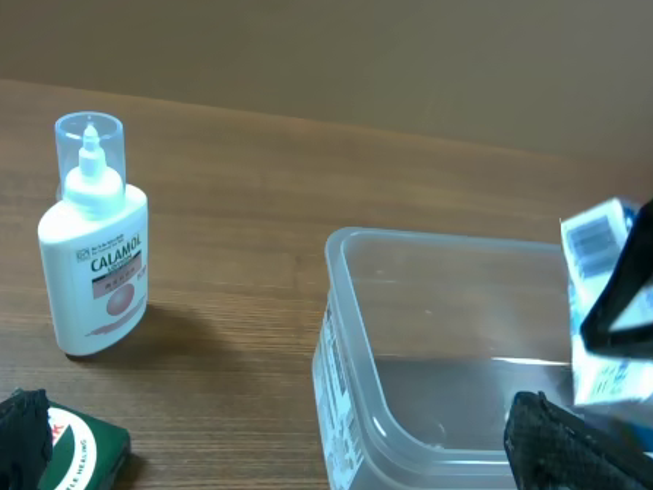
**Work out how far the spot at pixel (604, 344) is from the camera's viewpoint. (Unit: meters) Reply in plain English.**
The range from the camera to the spot at pixel (604, 344) is 0.225 meters.

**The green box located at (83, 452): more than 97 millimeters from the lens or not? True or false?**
true

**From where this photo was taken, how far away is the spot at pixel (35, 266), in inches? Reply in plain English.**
The spot at pixel (35, 266) sits 12.3 inches from the camera.

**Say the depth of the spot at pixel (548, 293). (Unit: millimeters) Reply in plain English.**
The z-distance from the camera to the spot at pixel (548, 293) is 306 millimeters.

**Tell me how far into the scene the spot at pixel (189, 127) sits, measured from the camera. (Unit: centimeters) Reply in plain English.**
The spot at pixel (189, 127) is at a depth of 51.7 centimeters.

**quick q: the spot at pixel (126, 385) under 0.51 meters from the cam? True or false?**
true

